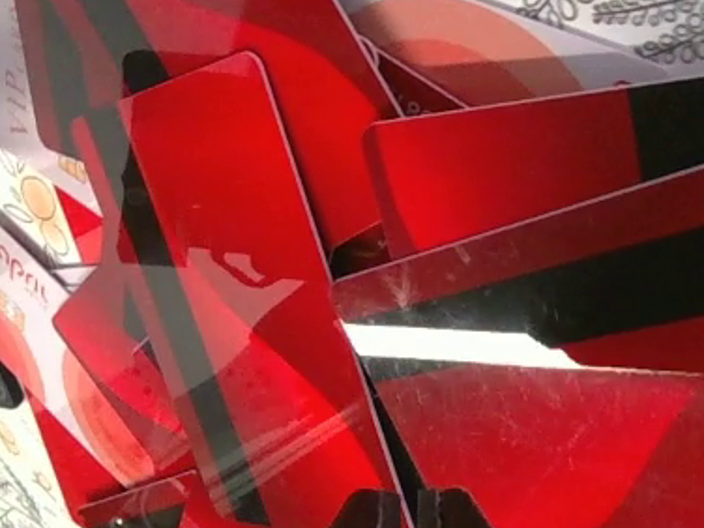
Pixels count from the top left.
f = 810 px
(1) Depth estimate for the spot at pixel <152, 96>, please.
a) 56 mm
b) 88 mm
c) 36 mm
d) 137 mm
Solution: d)
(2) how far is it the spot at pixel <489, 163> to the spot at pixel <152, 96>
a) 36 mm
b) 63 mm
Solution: b)
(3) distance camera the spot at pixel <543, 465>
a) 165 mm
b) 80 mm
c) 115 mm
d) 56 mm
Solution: c)
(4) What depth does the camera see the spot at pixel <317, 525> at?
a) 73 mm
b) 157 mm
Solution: b)
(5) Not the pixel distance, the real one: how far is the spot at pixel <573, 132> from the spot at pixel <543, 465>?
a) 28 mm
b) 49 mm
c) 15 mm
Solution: b)
